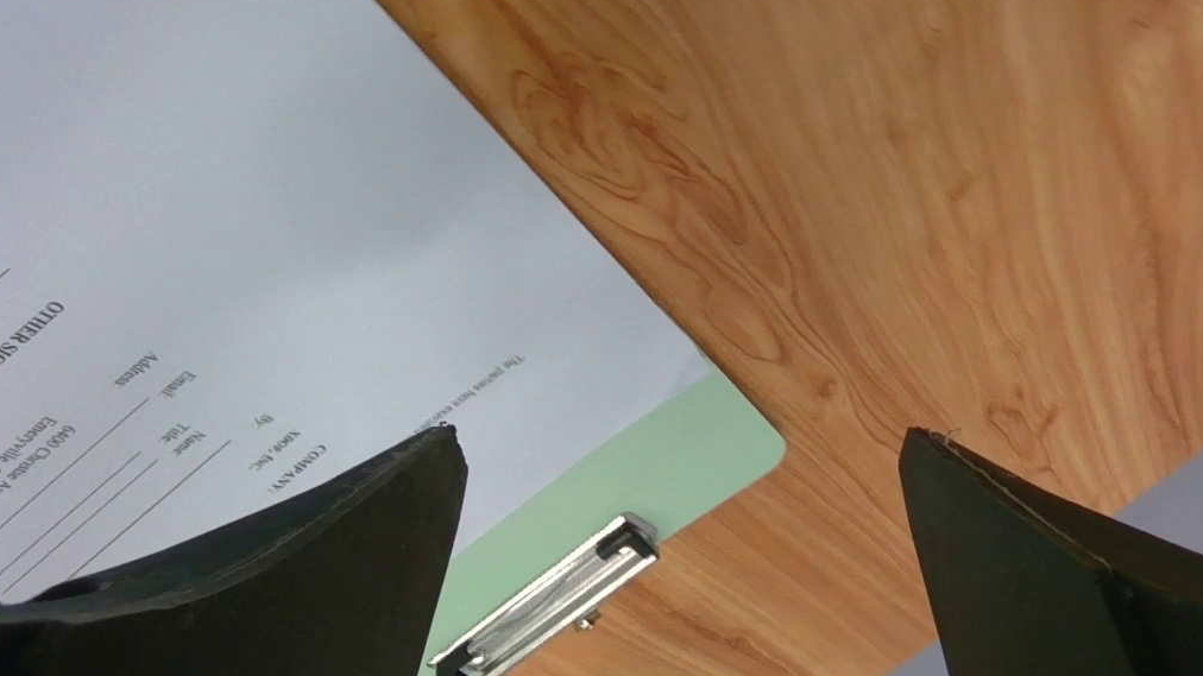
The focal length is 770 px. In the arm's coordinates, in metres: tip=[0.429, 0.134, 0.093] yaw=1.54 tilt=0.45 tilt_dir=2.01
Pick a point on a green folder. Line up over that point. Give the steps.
Green folder: at (692, 453)
Where the gripper would land: (570, 248)
Gap right in the picture ≈ 0.034 m
Gap up in the picture ≈ -0.092 m
Picture right, in the arm's axes = (cos(yaw), sin(yaw)) = (cos(1.54), sin(1.54)) = (0.031, 1.000)
Picture up, in the arm's axes = (-sin(yaw), cos(yaw)) = (-1.000, 0.031)
Move = gap right * picture right + gap up * picture up = 0.034 * (0.031, 1.000) + (-0.092) * (-1.000, 0.031) = (0.093, 0.031) m
New position = tip + move = (0.429, 0.134) + (0.093, 0.031) = (0.522, 0.165) m
Distance to move = sqrt(0.093^2 + 0.031^2) = 0.098 m
Already lined up (within 0.02 m)? 0.098 >= 0.02, so no
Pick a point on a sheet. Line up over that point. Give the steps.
Sheet: at (270, 272)
Where the gripper would land: (570, 248)
Gap right in the picture ≈ -0.071 m
Gap up in the picture ≈ 0.010 m (measured parallel to the ground, though from here the point appears below the landing spot)
Picture right, in the arm's axes = (cos(yaw), sin(yaw)) = (cos(1.54), sin(1.54)) = (0.031, 1.000)
Picture up, in the arm's axes = (-sin(yaw), cos(yaw)) = (-1.000, 0.031)
Move = gap right * picture right + gap up * picture up = -0.071 * (0.031, 1.000) + 0.010 * (-1.000, 0.031) = (-0.012, -0.071) m
New position = tip + move = (0.429, 0.134) + (-0.012, -0.071) = (0.417, 0.063) m
Distance to move = sqrt((-0.012)^2 + (-0.071)^2) = 0.072 m
Already lined up (within 0.02 m)? 0.072 >= 0.02, so no
